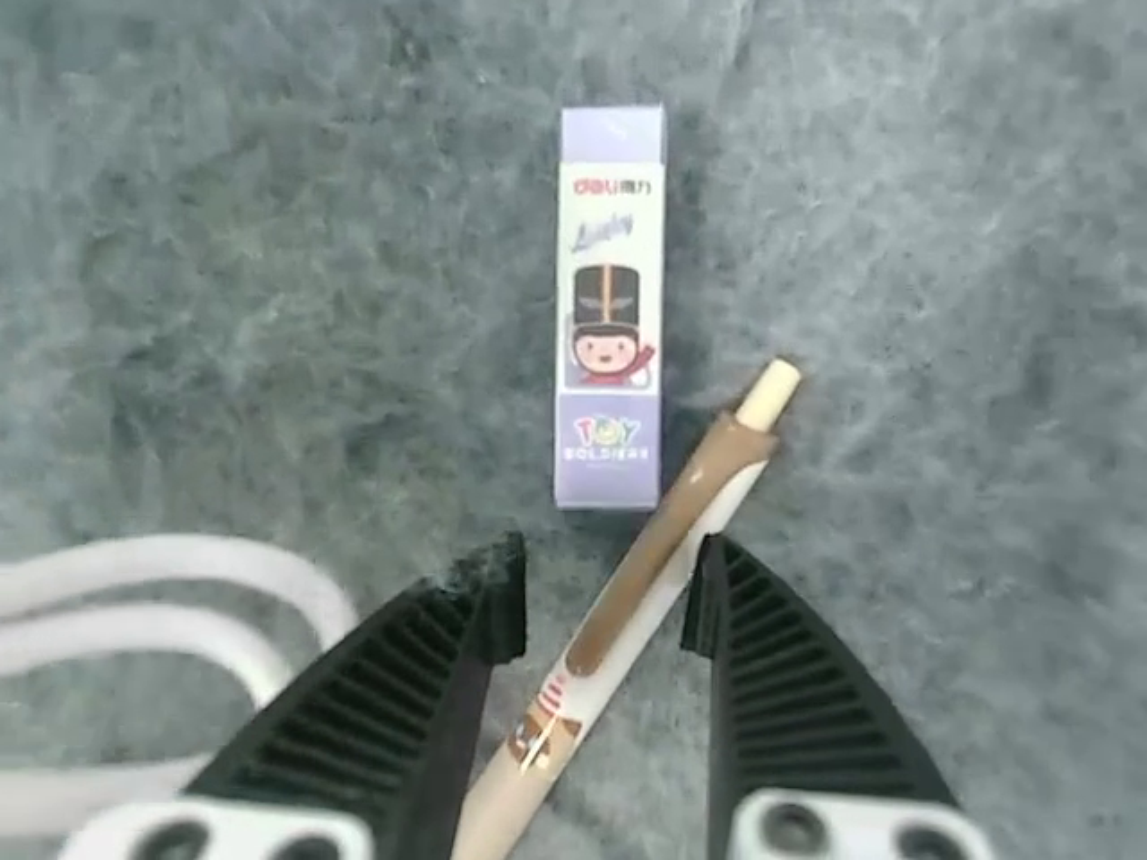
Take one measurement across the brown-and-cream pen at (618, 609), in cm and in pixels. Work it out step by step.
Physical size ≈ 1.1 cm
Opposite edges: (599, 596), (652, 631)
Size in the image = √((652 − 599)² + (631 − 596)²) = 64 px
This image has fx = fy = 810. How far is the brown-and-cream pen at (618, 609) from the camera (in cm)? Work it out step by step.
Depth = focal length × physical size ÷ size in the image = 810 × 1.1 ÷ 64 = 13.9 cm
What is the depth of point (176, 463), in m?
0.153
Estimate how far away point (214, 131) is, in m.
0.153
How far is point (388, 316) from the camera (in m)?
0.149
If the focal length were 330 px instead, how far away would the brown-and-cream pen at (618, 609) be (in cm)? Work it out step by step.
Depth = focal length × physical size ÷ size in the image = 330 × 1.1 ÷ 64 = 5.7 cm
